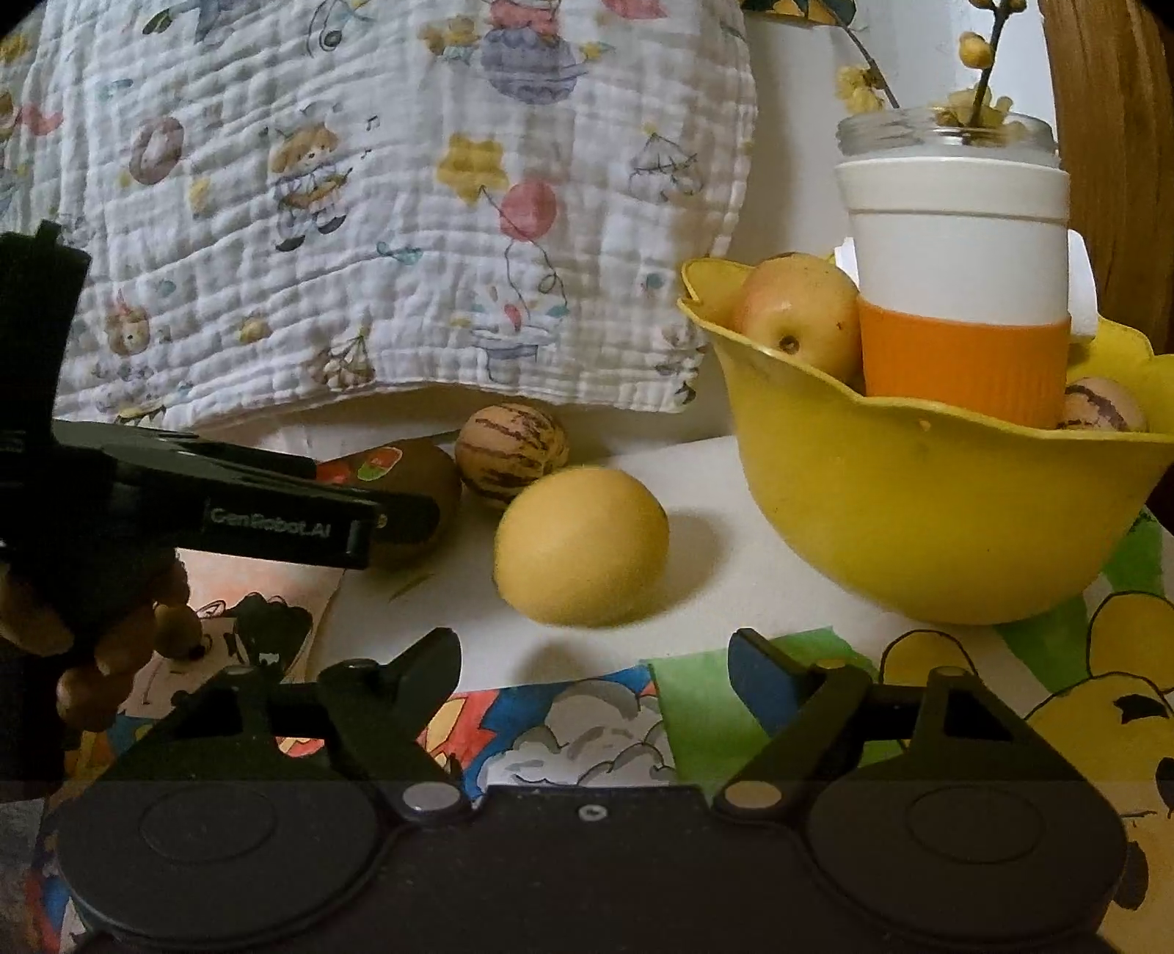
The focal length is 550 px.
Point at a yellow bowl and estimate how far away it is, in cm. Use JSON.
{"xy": [939, 511], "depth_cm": 12.1}
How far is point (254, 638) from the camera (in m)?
0.207
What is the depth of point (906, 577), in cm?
14.4
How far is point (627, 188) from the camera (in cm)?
19.7
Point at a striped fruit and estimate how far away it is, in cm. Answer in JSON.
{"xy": [507, 445], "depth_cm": 23.8}
